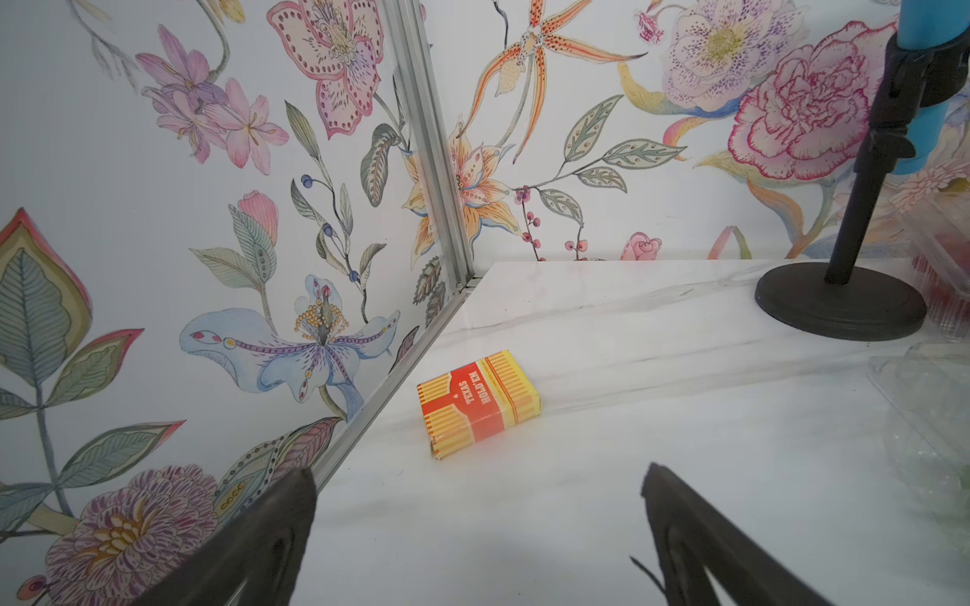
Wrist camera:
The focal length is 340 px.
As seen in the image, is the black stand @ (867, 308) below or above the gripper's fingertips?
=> Above
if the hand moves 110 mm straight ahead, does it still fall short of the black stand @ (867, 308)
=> Yes
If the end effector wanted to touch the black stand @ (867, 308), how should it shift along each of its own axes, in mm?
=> Right: 322 mm, down: 49 mm, forward: 185 mm
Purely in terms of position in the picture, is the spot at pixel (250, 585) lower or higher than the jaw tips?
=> Lower
